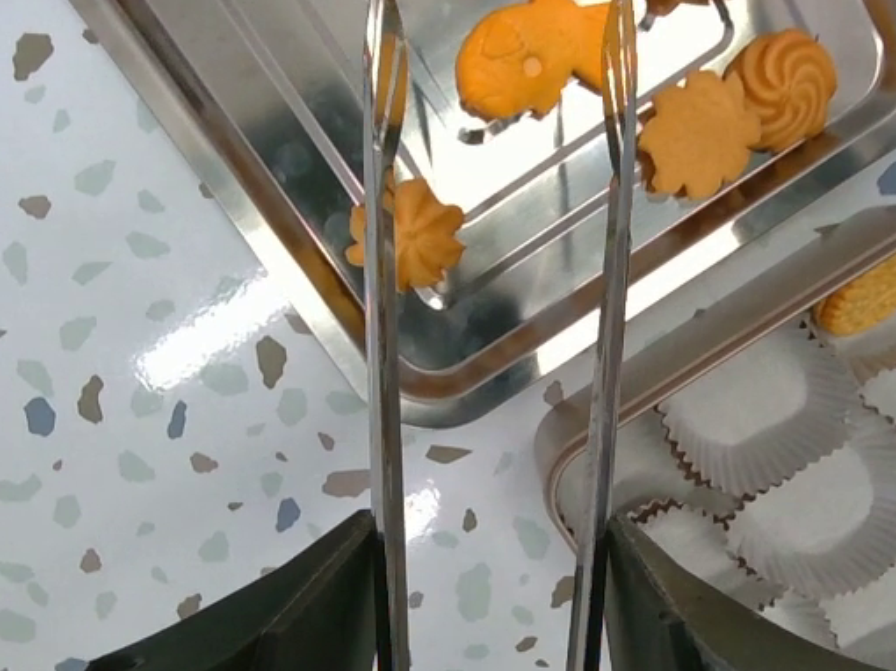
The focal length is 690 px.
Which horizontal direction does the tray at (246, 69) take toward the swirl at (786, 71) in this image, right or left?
Right
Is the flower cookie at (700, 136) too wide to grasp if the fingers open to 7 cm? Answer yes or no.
No
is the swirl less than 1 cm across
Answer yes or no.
No
